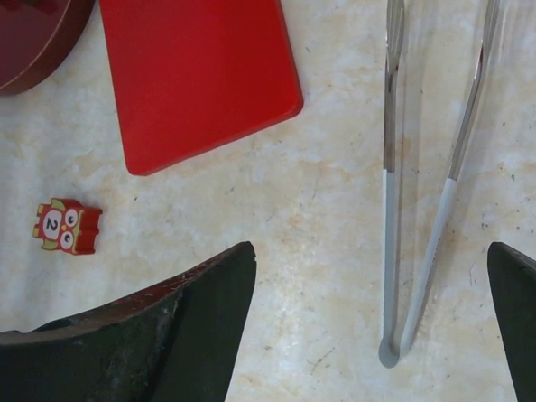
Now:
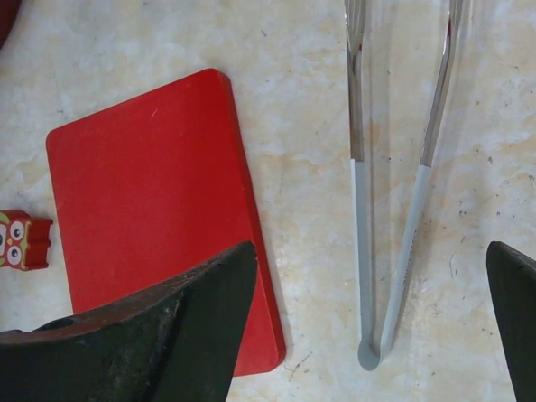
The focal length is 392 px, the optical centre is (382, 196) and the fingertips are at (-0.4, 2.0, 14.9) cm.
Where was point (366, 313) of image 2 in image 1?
[388, 314]
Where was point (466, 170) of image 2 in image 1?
[489, 185]
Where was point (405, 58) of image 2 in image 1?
[438, 79]
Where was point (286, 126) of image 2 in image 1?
[323, 135]
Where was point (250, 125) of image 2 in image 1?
[289, 132]
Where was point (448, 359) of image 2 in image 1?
[464, 362]
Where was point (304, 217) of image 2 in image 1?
[335, 221]
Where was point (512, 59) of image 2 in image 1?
out of view
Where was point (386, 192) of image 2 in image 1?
[413, 201]
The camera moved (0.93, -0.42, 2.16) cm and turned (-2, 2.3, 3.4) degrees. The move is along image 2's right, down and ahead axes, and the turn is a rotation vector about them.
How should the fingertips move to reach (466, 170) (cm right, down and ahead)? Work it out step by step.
Same point in image 1: (489, 185)
Lens distortion: small
With the camera's turn undone = (489, 185) rotated by (2, -2.3, -3.4) degrees = (471, 166)
Disparity in x = 471 - 466 = 5 px, too small to triangulate
Depth by eye ≈ 27.4 cm
Right of the camera = (x - centre x) · depth / focal length = (466 - 382) · 27.4 / 392 = 5.9 cm
Down from the camera = (y - centre y) · depth / focal length = (170 - 196) · 27.4 / 392 = -1.8 cm
Offset = (right, down, depth) - fingertips = (5.9, -1.8, 27.4) - (-0.4, 2.0, 14.9) = (6.3, -3.8, 12.5) cm
Would the fingertips close on that exact spot? no
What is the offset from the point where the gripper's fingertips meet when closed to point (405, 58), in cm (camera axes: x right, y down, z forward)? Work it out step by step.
Same point in image 1: (438, 79)
Lens distortion: small
With the camera's turn undone = (438, 79) rotated by (2, -2.3, -3.4) degrees = (415, 62)
Disparity in x = 415 - 405 = 10 px
Pixels from centre = 415 - 382 = 33 px
Depth = (focal length · move right - pixels from centre · move ahead) / disparity = (392 · 0.93 - 33 · 2.16) / 10 = (364.56 - 71.28) / 10 = 293.28 / 10 = 29.3 cm
Right of the camera = (x - centre x) · depth / focal length = (405 - 382) · 29.3 / 392 = 1.7 cm
Down from the camera = (y - centre y) · depth / focal length = (58 - 196) · 29.3 / 392 = -10.3 cm
Offset = (right, down, depth) - fingertips = (1.7, -10.3, 29.3) - (-0.4, 2.0, 14.9) = (2.1, -12.3, 14.4) cm
Would the fingertips close on that exact spot? no
